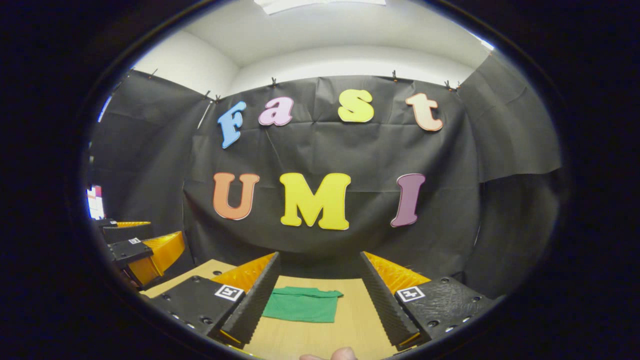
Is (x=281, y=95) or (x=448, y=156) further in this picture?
(x=281, y=95)

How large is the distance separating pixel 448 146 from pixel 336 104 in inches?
28.94

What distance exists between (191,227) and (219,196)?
369mm

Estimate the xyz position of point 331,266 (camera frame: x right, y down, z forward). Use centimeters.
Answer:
(5.9, 50.8, 77.3)

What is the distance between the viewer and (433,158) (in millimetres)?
700

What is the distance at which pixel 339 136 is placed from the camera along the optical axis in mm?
822

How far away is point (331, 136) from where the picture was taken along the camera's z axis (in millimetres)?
827

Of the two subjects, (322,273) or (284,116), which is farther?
(284,116)

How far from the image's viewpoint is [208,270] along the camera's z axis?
59.6cm

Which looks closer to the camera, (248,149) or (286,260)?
(286,260)

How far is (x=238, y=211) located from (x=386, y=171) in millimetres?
842

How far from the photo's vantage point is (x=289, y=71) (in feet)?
3.89

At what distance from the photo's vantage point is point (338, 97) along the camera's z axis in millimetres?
860

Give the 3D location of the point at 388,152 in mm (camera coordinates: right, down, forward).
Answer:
(356, -191, 775)

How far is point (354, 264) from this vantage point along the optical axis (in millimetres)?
761

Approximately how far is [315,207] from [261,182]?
33.8 cm

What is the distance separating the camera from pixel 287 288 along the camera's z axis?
24.05 inches

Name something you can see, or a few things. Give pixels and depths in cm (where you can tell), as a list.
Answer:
- shirt (302, 305): 48.3 cm
- table (350, 320)
